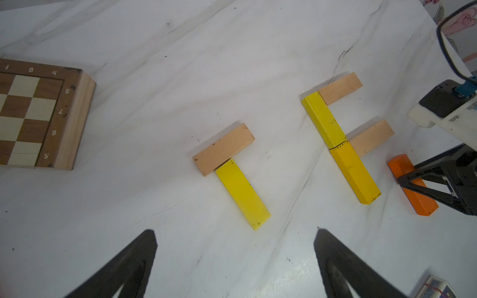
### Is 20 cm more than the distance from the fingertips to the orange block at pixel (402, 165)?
No

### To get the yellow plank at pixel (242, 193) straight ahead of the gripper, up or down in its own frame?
Down

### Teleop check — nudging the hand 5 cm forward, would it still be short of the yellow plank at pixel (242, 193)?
Yes

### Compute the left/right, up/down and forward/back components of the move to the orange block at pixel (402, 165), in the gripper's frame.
27.0 cm right, 6.2 cm down and 16.5 cm forward

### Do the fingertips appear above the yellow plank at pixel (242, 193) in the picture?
No

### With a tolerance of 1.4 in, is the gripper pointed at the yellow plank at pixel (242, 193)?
No

